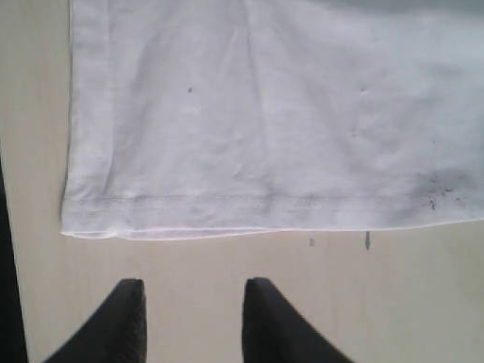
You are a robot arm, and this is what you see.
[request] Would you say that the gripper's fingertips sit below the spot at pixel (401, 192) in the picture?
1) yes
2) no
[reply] 1
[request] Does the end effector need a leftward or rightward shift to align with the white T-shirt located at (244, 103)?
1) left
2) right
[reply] 2
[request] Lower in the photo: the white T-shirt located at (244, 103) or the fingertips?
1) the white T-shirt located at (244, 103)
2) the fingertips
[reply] 2
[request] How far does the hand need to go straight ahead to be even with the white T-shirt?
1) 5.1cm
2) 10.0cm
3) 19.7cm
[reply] 3
